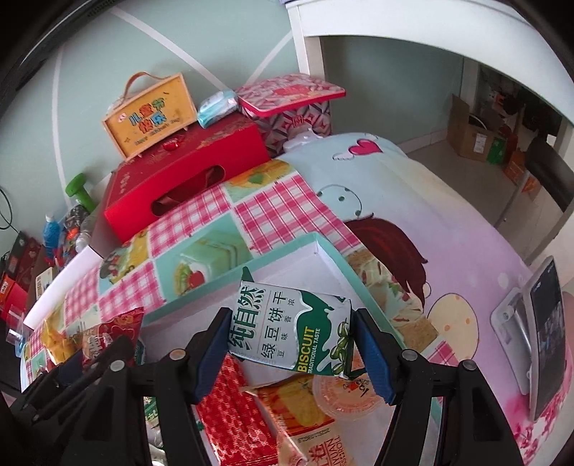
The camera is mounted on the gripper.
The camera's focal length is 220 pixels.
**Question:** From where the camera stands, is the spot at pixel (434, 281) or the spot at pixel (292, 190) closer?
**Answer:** The spot at pixel (434, 281).

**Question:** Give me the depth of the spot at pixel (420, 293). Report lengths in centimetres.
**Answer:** Roughly 16.9 centimeters.

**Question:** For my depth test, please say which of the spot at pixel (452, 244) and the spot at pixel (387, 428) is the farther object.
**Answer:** The spot at pixel (452, 244).

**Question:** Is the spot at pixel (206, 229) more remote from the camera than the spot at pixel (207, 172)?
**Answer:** No.

